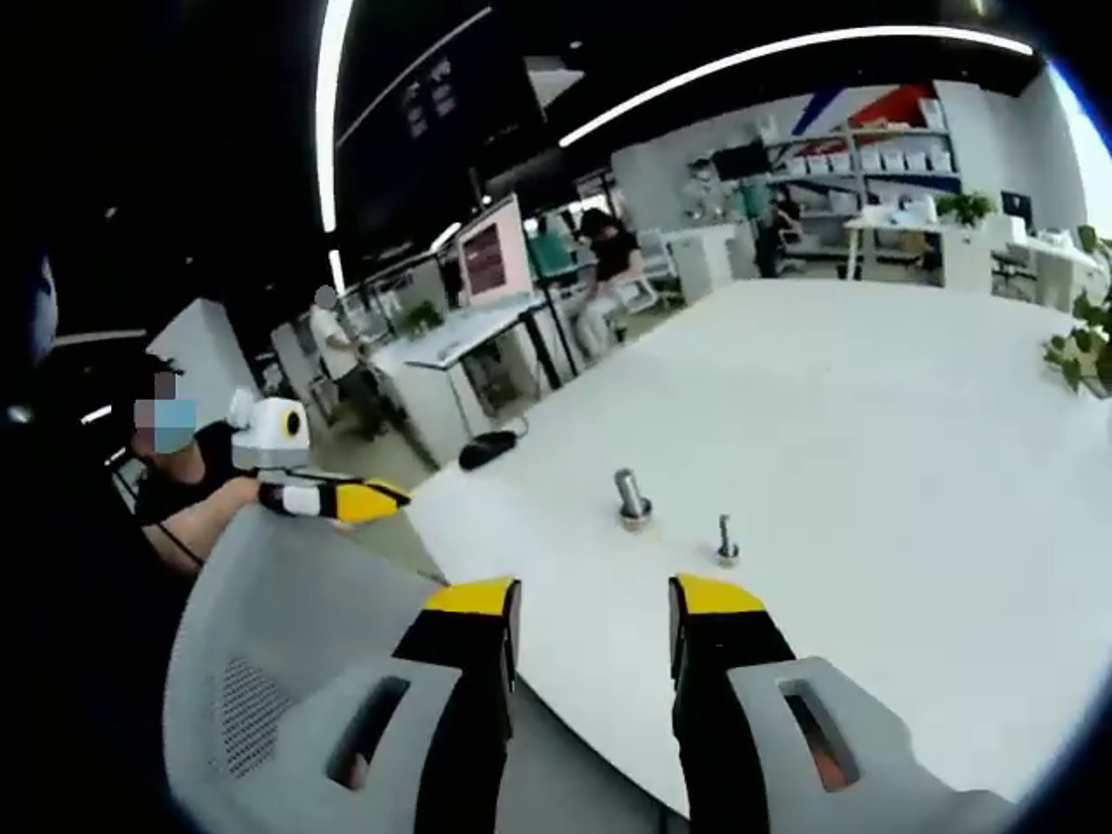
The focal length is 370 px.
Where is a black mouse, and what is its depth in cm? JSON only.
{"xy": [483, 447], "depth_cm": 59.9}
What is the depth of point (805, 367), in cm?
52.9
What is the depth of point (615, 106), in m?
3.326
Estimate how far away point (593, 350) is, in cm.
249.3
